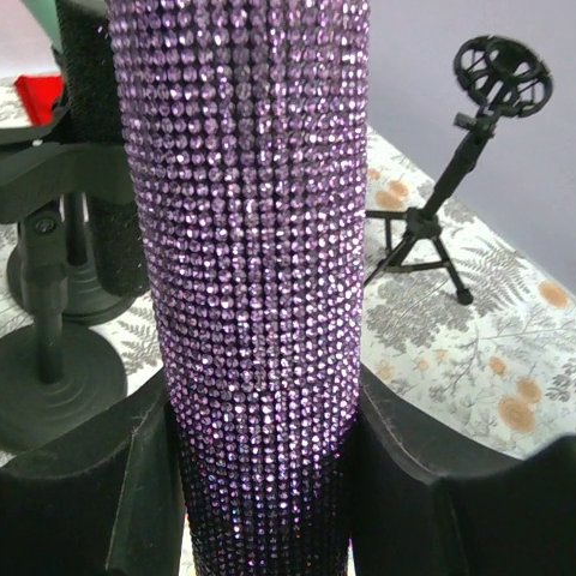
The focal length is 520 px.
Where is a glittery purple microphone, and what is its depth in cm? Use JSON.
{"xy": [243, 71], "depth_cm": 6.9}
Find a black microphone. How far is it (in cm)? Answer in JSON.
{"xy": [87, 57], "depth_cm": 20.3}
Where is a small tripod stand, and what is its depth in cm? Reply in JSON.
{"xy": [503, 77], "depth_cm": 45.8}
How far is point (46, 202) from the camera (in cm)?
23.8
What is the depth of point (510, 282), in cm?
63.9
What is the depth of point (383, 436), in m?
0.085
